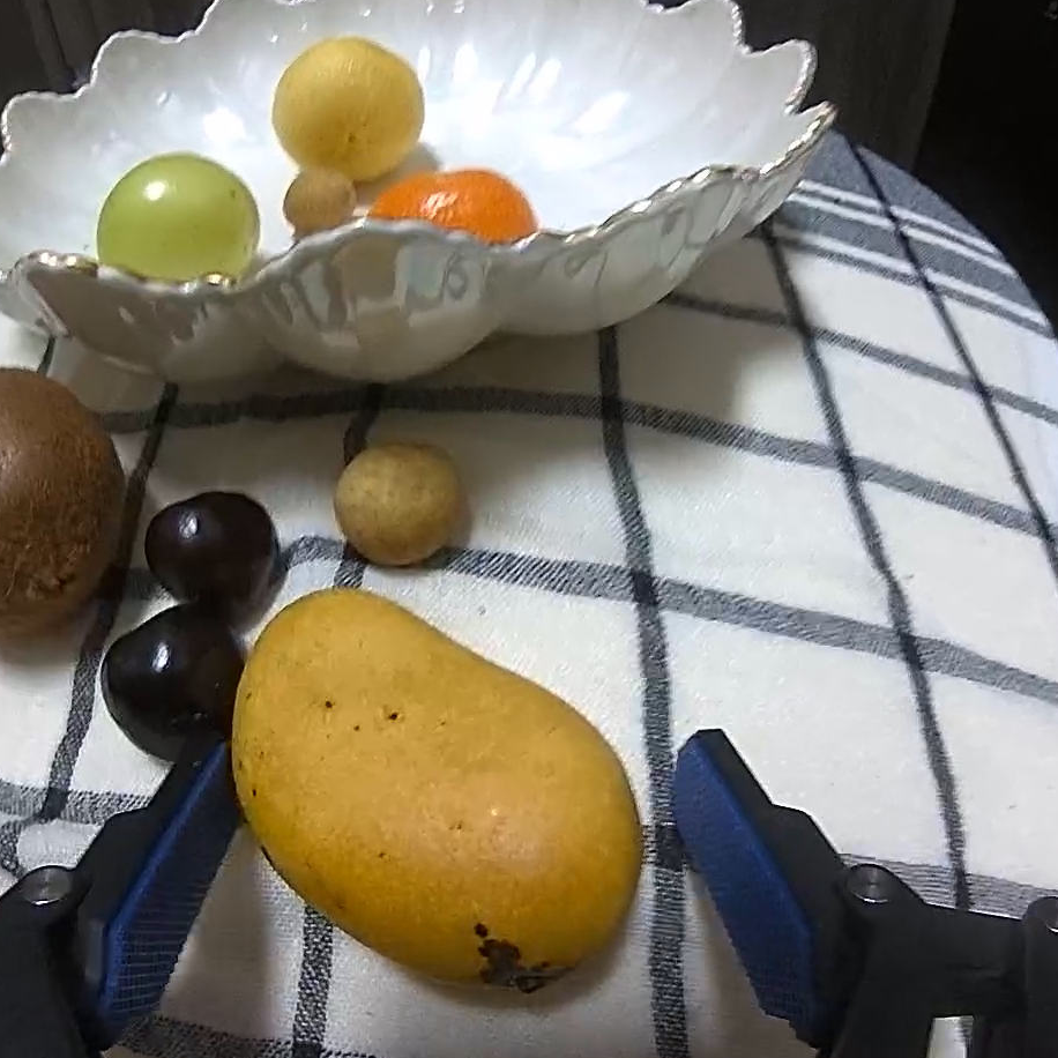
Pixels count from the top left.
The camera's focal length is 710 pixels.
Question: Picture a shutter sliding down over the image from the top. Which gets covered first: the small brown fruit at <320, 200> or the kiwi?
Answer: the small brown fruit

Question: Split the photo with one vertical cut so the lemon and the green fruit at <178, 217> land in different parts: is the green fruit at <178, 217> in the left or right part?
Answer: left

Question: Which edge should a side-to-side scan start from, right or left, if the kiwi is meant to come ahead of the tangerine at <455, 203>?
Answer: left

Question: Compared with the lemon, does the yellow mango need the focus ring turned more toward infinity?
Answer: no

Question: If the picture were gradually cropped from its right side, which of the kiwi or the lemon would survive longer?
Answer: the kiwi

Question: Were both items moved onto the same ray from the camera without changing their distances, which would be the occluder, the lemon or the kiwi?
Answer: the kiwi

